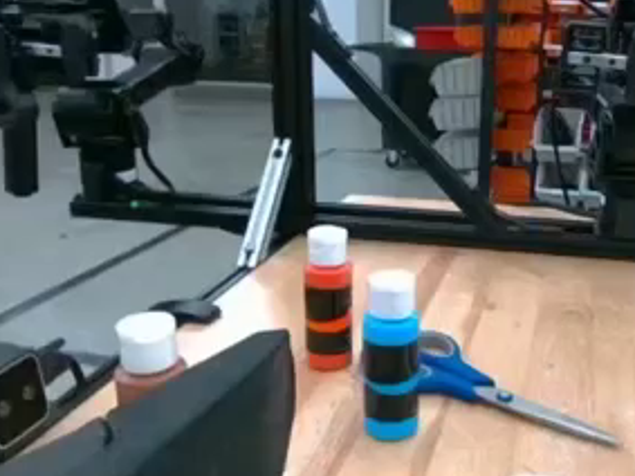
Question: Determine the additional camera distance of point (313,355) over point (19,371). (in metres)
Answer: 0.076

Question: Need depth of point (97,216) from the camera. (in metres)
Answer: 0.918

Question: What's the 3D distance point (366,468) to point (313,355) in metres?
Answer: 0.126

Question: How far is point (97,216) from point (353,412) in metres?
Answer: 0.546

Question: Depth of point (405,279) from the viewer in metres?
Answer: 0.415

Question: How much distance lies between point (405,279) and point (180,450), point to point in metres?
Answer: 0.346

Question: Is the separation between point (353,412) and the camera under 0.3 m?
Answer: No.

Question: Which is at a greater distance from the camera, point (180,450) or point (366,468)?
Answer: point (366,468)

